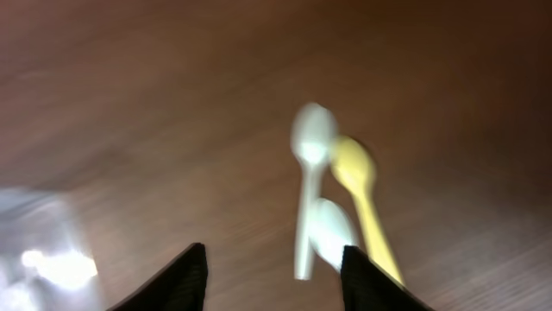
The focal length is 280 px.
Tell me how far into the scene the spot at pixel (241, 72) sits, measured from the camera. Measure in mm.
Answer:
roughly 291mm
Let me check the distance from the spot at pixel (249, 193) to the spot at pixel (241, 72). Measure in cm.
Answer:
roughly 12cm
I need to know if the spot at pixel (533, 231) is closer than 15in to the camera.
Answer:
yes
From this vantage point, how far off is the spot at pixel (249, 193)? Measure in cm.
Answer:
roughly 28cm
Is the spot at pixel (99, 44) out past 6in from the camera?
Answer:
yes
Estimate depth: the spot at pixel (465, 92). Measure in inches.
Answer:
roughly 11in
